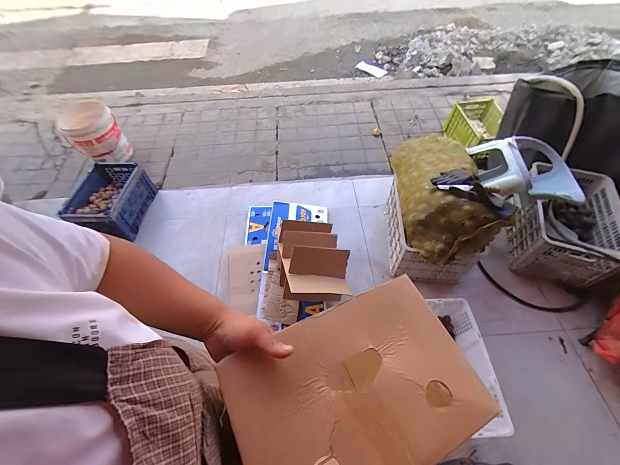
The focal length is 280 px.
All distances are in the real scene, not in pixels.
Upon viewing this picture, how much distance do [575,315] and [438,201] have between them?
1.01 m

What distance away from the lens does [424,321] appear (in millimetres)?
437

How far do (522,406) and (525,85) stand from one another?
160.0cm

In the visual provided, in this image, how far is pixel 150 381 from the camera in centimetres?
21.7

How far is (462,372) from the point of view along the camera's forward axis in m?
0.39

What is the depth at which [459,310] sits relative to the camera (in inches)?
50.86

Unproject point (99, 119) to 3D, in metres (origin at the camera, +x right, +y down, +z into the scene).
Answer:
(-1.477, -0.796, 1.958)

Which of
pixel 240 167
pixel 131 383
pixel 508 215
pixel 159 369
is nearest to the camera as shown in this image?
pixel 131 383

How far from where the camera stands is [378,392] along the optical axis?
35.6 cm

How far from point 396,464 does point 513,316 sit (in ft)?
4.84

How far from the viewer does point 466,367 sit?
1.316 ft

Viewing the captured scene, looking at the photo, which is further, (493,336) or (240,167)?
(240,167)

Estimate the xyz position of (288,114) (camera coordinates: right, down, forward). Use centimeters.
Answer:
(-20.1, -108.0, 255.7)

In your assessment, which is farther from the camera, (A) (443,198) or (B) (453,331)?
(B) (453,331)

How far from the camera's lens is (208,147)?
8.222 feet

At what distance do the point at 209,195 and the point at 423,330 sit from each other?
6.179 feet

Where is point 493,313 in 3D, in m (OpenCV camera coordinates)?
(0.964, 0.424, 1.463)

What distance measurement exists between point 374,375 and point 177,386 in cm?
24.5

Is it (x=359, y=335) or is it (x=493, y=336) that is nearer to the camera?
(x=359, y=335)

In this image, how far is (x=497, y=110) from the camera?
2089 mm

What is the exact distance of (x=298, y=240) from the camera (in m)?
1.43

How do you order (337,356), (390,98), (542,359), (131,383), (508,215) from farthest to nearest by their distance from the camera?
1. (390,98)
2. (542,359)
3. (508,215)
4. (337,356)
5. (131,383)

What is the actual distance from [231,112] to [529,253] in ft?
8.40
